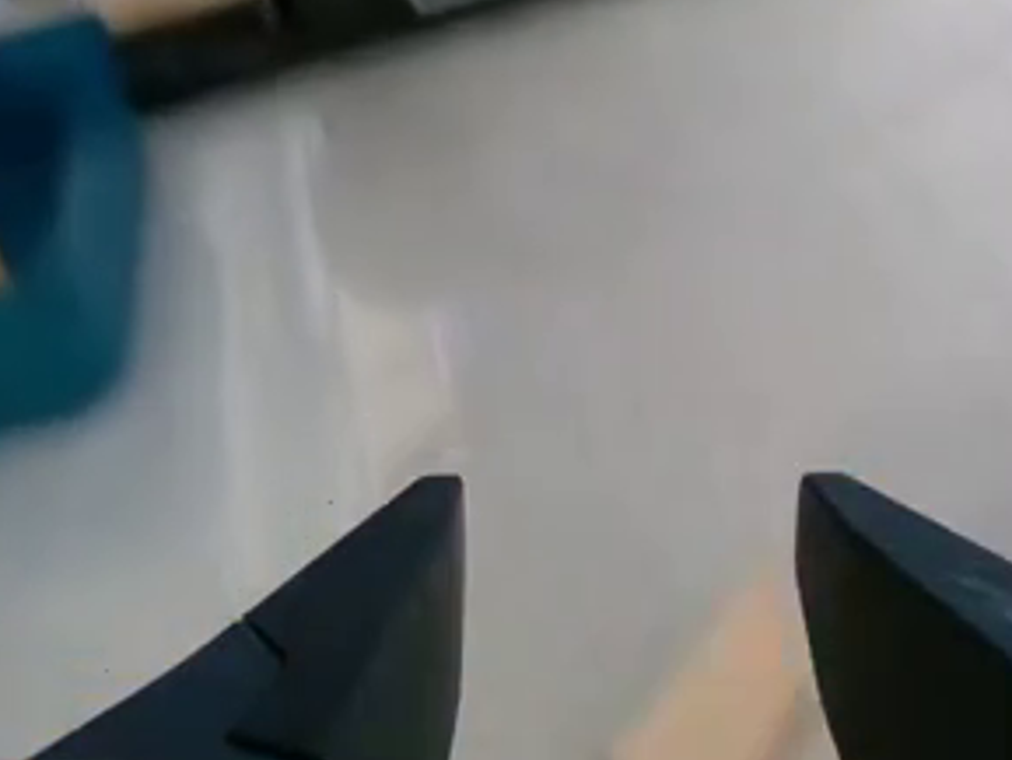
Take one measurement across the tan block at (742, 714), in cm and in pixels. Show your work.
Actual size: about 3.1 cm
Edges: (682, 667), (789, 751)
Size in pixels = sqrt((789 - 682)^2 + (751 - 667)^2) = 136 px
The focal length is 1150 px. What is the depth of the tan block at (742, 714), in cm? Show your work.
Distance = focal length * actual size / size in pixels = 1150 * 3.1 / 136 = 26.2 cm
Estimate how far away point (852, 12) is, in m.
0.485
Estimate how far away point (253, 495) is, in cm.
36.0
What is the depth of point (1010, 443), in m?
0.321
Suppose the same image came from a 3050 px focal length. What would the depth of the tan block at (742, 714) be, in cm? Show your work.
Distance = focal length * actual size / size in pixels = 3050 * 3.1 / 136 = 69.5 cm
